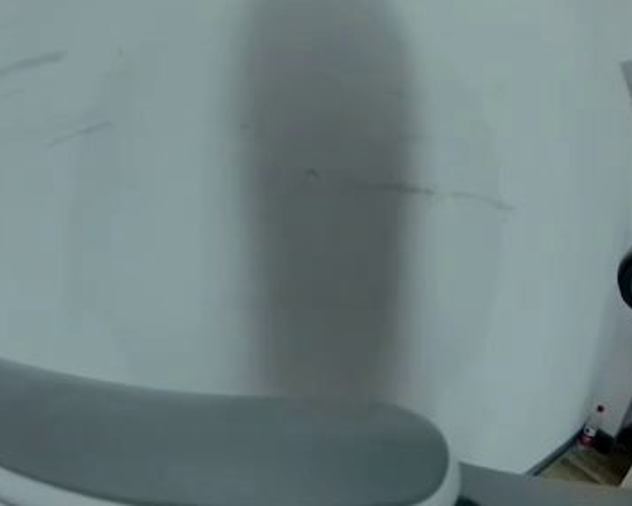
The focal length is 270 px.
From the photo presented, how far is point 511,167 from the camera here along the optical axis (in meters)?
0.40

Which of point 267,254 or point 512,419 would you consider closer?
point 267,254

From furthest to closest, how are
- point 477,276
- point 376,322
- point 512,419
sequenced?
point 512,419
point 477,276
point 376,322

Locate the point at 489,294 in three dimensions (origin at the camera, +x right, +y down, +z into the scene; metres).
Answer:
(0.283, 0.058, 0.394)

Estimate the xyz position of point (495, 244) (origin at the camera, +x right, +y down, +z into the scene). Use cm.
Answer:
(28.3, -2.3, 39.0)

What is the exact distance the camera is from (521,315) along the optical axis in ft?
1.42

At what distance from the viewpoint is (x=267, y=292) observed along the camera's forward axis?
0.918ft

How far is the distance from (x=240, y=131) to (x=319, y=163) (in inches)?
3.45

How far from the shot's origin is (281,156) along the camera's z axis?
0.28m

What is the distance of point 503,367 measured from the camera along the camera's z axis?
0.43m

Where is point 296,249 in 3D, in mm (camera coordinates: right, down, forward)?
(-21, -4, 289)

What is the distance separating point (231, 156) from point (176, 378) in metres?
0.24

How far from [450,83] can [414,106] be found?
0.09 m

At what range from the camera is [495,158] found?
0.38m

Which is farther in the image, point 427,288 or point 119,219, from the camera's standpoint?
point 427,288

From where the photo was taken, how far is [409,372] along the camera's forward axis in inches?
13.66

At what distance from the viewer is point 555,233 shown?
18.03 inches

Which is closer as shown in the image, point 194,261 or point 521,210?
point 194,261

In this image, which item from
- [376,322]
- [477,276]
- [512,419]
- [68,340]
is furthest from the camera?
[512,419]

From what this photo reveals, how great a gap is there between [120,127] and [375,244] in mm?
297

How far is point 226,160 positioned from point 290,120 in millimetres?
80

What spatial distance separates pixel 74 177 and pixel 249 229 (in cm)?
18.4

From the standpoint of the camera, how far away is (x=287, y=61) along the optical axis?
27.6 cm
